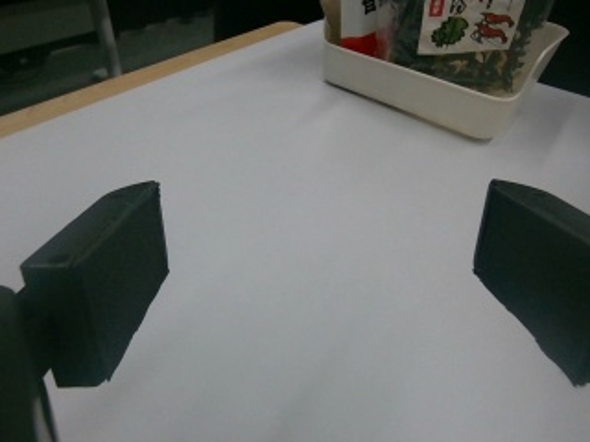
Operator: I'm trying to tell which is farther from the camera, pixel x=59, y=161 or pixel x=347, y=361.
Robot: Pixel x=59, y=161 is further away.
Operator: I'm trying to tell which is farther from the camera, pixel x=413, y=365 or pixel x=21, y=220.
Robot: Pixel x=21, y=220 is further away.
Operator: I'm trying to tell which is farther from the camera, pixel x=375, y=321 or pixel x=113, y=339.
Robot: Pixel x=375, y=321 is further away.
